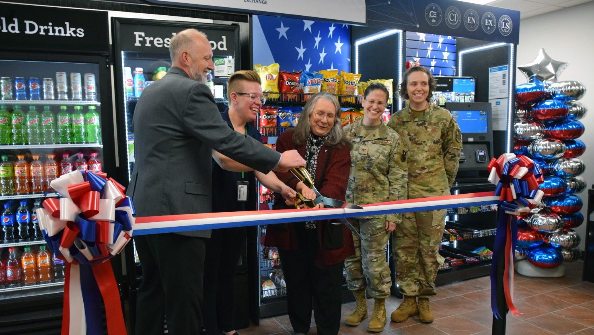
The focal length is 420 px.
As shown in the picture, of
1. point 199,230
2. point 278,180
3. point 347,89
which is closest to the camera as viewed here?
point 199,230

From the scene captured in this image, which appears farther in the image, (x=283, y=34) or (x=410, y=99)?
(x=283, y=34)

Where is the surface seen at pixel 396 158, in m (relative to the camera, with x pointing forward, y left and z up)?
(3.10, -0.73, 0.07)

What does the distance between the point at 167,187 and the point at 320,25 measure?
296 centimetres

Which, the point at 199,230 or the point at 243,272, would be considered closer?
the point at 199,230

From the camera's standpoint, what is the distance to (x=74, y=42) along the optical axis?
2811 millimetres

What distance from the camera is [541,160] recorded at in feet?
14.4

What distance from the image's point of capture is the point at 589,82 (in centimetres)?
550

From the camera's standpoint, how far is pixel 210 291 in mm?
2752

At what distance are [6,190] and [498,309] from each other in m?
3.30

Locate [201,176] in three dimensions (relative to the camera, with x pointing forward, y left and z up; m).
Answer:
(2.01, 0.45, -0.04)

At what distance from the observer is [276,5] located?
3213 mm

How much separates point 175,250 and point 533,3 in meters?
5.75

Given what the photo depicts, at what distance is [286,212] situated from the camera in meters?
1.92

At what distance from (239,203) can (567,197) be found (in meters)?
3.54

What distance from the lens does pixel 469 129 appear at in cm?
438

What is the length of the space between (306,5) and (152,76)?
132cm

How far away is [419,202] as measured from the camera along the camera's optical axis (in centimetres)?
218

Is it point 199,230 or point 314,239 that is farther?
point 314,239

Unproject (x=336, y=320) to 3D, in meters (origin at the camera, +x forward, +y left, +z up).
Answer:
(2.71, -0.25, -0.98)

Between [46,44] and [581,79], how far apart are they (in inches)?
240

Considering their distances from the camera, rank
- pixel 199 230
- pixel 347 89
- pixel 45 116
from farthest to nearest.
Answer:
1. pixel 347 89
2. pixel 45 116
3. pixel 199 230

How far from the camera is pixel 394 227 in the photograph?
3.17m
